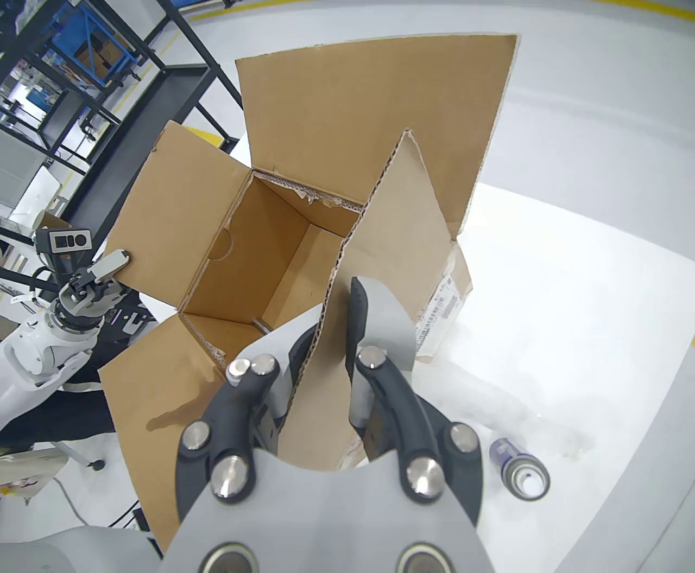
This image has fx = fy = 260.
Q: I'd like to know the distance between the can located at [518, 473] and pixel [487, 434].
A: 10.2 cm
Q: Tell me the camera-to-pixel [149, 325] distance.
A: 169.4 cm
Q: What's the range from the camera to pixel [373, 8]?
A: 168.1 cm
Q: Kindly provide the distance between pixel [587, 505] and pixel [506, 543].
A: 10.8 cm
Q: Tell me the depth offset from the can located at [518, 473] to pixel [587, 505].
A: 3.8 cm
